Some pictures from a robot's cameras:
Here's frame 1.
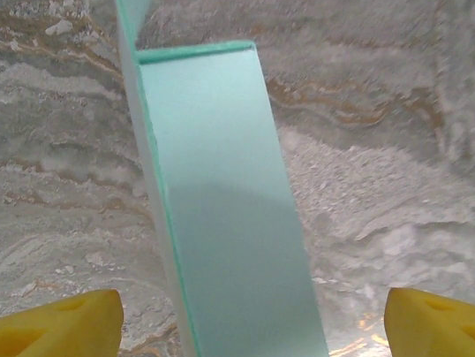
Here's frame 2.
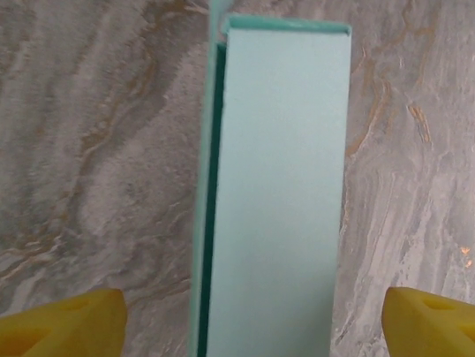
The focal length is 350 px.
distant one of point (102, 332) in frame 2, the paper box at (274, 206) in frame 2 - the paper box at (274, 206) in frame 2
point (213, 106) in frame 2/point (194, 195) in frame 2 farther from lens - point (194, 195) in frame 2
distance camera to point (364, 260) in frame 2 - 20.2 cm
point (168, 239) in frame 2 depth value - 22.7 cm
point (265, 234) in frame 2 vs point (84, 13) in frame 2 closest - point (265, 234) in frame 2
